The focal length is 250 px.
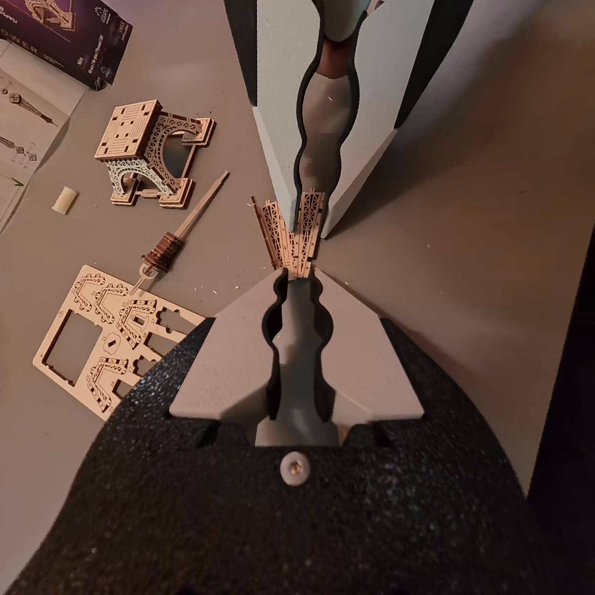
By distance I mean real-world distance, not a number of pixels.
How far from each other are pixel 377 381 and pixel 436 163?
14.3cm

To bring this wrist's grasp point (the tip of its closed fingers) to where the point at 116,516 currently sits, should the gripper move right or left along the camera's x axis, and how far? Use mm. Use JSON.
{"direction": "left", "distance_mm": 32}

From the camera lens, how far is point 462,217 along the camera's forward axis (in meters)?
0.137

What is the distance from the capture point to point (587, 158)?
4.96 inches

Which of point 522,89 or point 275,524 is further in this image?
point 522,89

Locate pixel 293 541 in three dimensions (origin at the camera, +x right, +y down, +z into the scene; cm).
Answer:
(-0.1, 4.0, 4.1)

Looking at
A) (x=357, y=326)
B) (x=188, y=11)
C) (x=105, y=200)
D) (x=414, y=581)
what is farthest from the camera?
(x=188, y=11)

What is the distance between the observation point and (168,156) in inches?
8.76

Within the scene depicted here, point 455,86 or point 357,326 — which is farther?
point 455,86

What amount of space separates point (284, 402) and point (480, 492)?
0.103m

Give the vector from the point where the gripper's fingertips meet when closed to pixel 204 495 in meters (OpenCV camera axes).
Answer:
(-0.017, 0.051, -0.106)

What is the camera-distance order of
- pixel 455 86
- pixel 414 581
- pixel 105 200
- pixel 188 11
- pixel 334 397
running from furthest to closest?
pixel 188 11 > pixel 105 200 > pixel 455 86 > pixel 334 397 > pixel 414 581

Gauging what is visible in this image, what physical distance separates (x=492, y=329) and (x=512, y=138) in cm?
10.9

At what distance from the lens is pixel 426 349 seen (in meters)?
0.127

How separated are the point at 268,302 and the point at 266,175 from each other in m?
0.123

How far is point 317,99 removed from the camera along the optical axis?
0.188 m

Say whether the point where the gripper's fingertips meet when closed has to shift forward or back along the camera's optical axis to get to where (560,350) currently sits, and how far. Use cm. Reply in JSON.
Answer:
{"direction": "back", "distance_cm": 4.1}

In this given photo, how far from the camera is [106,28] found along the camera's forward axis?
28.1 cm

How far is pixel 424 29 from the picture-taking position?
0.096 meters

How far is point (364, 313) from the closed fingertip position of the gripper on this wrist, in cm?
6.4

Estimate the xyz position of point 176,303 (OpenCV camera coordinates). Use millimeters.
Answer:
(-88, 5, 181)

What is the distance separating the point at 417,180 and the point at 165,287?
0.611 ft

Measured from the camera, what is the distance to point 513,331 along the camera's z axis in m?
0.118

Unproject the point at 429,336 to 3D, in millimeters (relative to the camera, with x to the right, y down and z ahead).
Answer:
(68, 20, 128)

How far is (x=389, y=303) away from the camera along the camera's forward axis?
13.8cm

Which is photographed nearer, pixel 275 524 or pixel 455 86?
pixel 275 524

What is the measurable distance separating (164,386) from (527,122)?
0.217 metres
